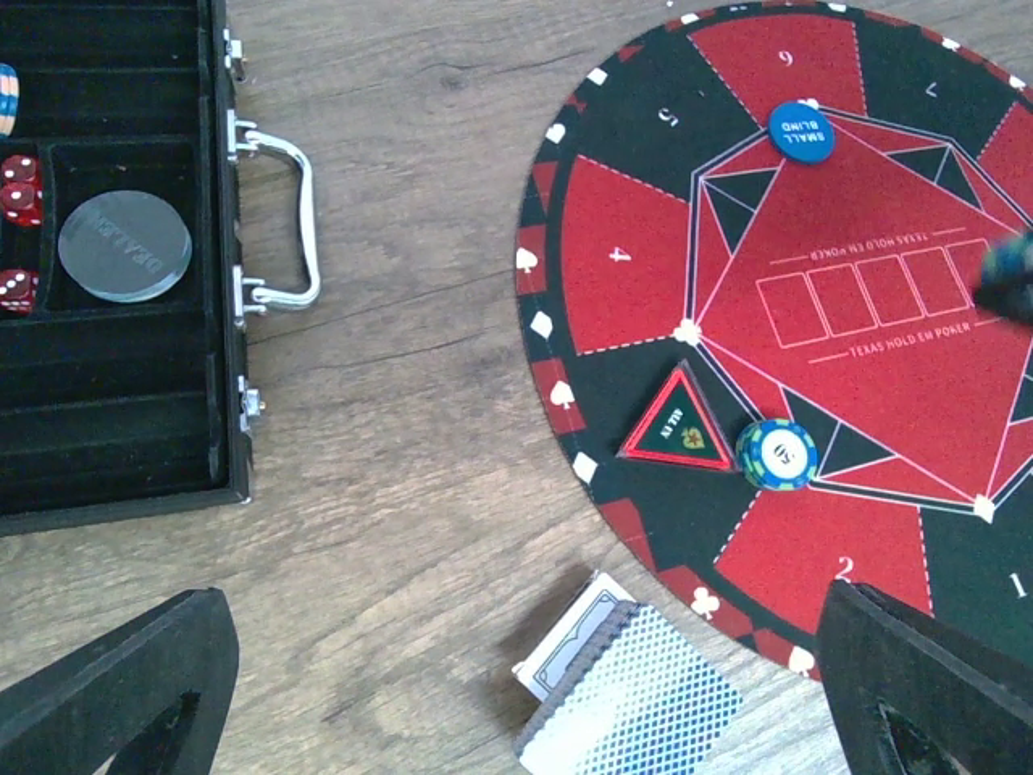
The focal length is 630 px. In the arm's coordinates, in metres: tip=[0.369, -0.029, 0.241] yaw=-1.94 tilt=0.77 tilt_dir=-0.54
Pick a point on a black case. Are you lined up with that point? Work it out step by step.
Black case: pixel (131, 404)
Going straight down, the gripper lands at: (454, 609)
Offset right in the picture ≈ -0.153 m
Offset up in the picture ≈ 0.092 m
Picture right, in the arm's axes = (cos(yaw), sin(yaw)) = (cos(-1.94), sin(-1.94)) = (-0.361, -0.933)
Picture up, in the arm's axes = (-sin(yaw), cos(yaw)) = (0.933, -0.361)
Move = offset right × picture right + offset up × picture up = -0.153 × (-0.361, -0.933) + 0.092 × (0.933, -0.361) = (0.141, 0.110) m
New position = tip + move = (0.369, -0.029) + (0.141, 0.110) = (0.510, 0.081) m
Distance to move = √(0.141² + 0.110²) = 0.179 m
Lined up (within 0.02 m)? 0.179 ≥ 0.02, so no
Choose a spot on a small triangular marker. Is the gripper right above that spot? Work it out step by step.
Small triangular marker: pixel (675, 431)
Going straight down, the gripper lands at: (454, 609)
Offset right in the picture ≈ 0.121 m
Offset up in the picture ≈ 0.093 m
Picture right, in the arm's axes = (cos(yaw), sin(yaw)) = (cos(-1.94), sin(-1.94)) = (-0.361, -0.933)
Picture up, in the arm's axes = (-sin(yaw), cos(yaw)) = (0.933, -0.361)
Move = offset right × picture right + offset up × picture up = 0.121 × (-0.361, -0.933) + 0.093 × (0.933, -0.361) = (0.043, -0.146) m
New position = tip + move = (0.369, -0.029) + (0.043, -0.146) = (0.412, -0.175) m
Distance to move = √(0.043² + (-0.146)²) = 0.152 m
Lined up (within 0.02 m)? 0.152 ≥ 0.02, so no
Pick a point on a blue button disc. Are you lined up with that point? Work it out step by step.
Blue button disc: pixel (801, 133)
Going straight down, the gripper lands at: (454, 609)
Offset right in the picture ≈ 0.230 m
Offset up in the picture ≈ 0.308 m
Picture right, in the arm's axes = (cos(yaw), sin(yaw)) = (cos(-1.94), sin(-1.94)) = (-0.361, -0.933)
Picture up, in the arm's axes = (-sin(yaw), cos(yaw)) = (0.933, -0.361)
Move = offset right × picture right + offset up × picture up = 0.230 × (-0.361, -0.933) + 0.308 × (0.933, -0.361) = (0.204, -0.326) m
New position = tip + move = (0.369, -0.029) + (0.204, -0.326) = (0.573, -0.355) m
Distance to move = √(0.204² + (-0.326)²) = 0.385 m
Lined up (within 0.02 m)? 0.385 ≥ 0.02, so no
